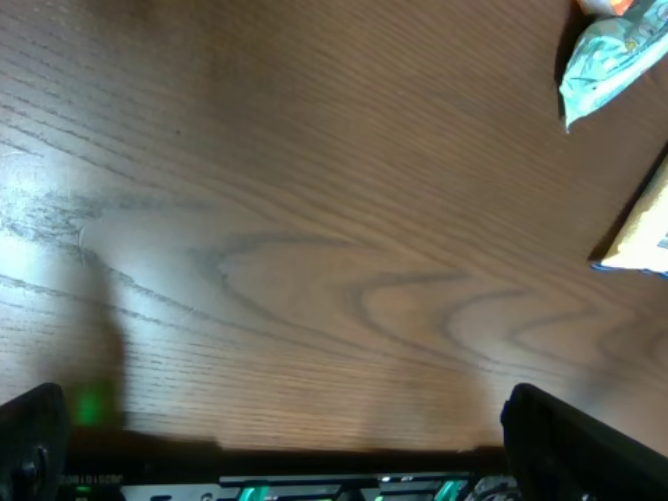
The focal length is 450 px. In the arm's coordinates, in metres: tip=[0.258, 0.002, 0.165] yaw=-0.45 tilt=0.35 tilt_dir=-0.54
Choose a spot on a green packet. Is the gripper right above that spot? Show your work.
Green packet: at (626, 42)
Going straight down, the gripper lands at: (166, 167)
Error right in the image ≈ 0.276 m
Error up in the image ≈ 0.061 m
Image right, in the arm's axes = (cos(yaw), sin(yaw)) = (cos(-0.45), sin(-0.45)) = (0.900, -0.435)
Image up, in the arm's axes = (-sin(yaw), cos(yaw)) = (0.435, 0.900)
Move = error right × image right + error up × image up = 0.276 × (0.900, -0.435) + 0.061 × (0.435, 0.900) = (0.275, -0.065) m
New position = tip + move = (0.258, 0.002) + (0.275, -0.065) = (0.533, -0.063) m
Distance to move = √(0.275² + (-0.065)²) = 0.283 m
Lined up (within 0.02 m)? 0.283 ≥ 0.02, so no
